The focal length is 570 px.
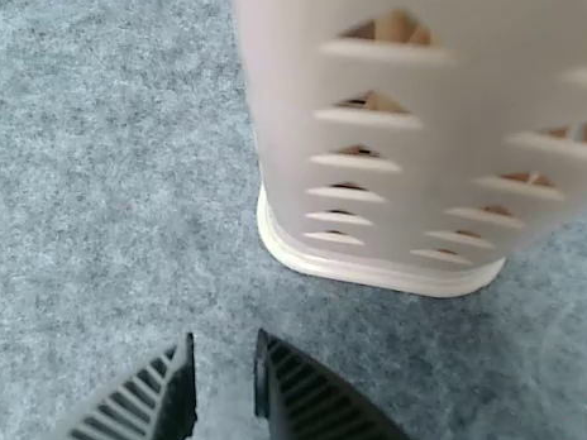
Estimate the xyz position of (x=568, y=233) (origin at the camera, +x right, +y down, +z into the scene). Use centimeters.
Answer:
(7.2, 0.4, 15.8)

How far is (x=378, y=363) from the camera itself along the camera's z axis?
5.81 inches

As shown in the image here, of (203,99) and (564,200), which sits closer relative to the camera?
(564,200)

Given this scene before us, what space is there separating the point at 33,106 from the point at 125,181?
0.035 metres

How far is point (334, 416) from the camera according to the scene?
0.308 ft

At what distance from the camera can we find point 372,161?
3.51 inches

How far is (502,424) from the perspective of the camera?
5.75 inches

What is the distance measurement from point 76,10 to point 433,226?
121 mm

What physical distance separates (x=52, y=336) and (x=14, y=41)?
0.282 ft

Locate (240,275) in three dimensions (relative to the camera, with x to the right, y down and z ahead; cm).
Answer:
(-1.4, 1.5, 15.1)

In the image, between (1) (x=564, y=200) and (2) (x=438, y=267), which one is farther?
(2) (x=438, y=267)

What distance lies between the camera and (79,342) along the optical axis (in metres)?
0.144

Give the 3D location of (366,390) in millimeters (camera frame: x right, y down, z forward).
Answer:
(18, 43, 146)

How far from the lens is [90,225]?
15.2 centimetres

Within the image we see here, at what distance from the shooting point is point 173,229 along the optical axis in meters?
0.153

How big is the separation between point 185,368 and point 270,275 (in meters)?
0.046

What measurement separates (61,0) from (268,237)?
9.3cm

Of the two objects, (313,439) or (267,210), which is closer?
(313,439)

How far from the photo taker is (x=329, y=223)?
122mm

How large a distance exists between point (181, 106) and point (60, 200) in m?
0.042

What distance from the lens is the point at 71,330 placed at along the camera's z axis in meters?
0.145
